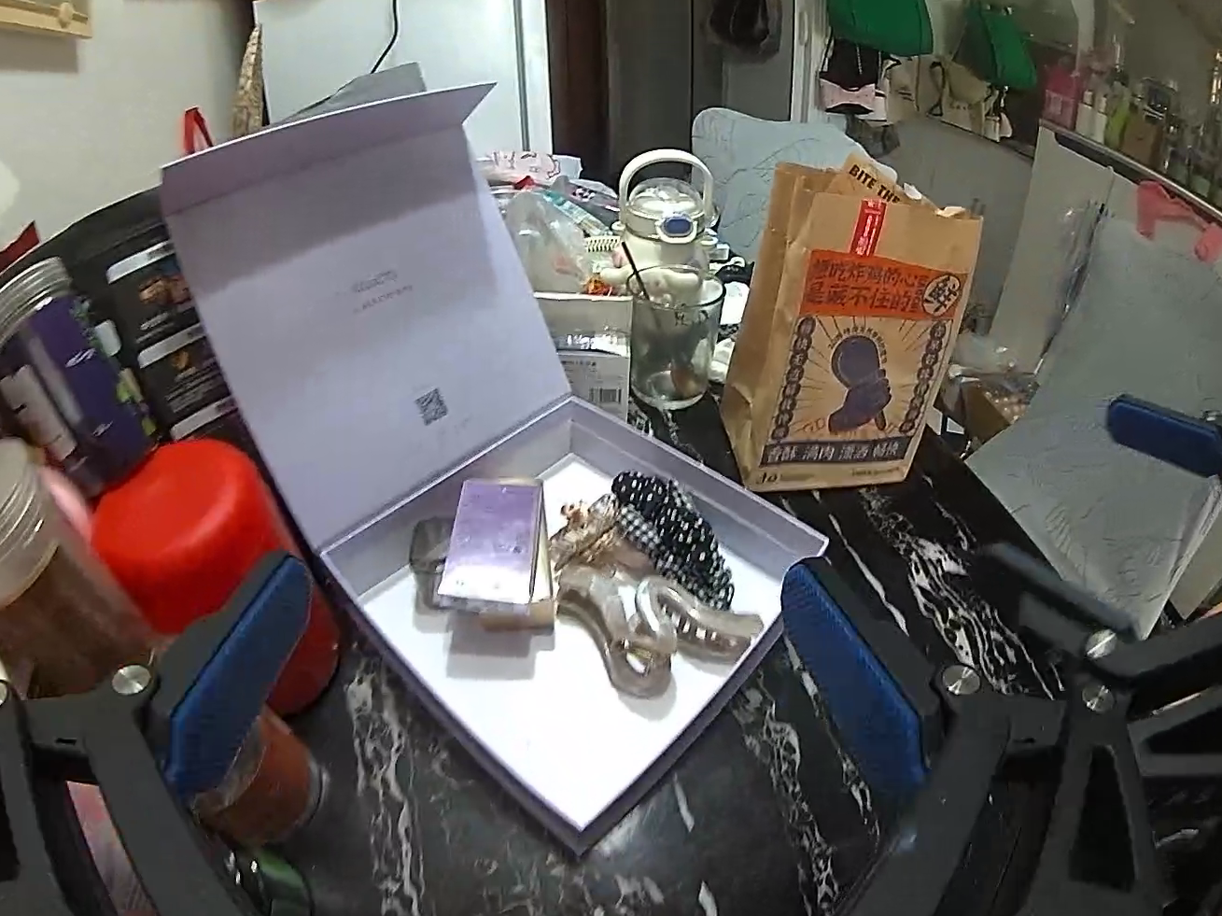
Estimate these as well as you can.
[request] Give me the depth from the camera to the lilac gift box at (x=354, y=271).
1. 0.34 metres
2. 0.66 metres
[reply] 1. 0.34 metres
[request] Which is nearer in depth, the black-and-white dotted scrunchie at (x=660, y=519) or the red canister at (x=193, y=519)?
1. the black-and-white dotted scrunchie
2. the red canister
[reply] 2. the red canister
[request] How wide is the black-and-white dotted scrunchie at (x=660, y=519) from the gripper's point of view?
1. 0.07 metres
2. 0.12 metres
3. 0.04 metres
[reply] 3. 0.04 metres
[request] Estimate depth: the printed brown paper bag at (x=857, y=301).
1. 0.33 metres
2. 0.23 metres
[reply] 1. 0.33 metres
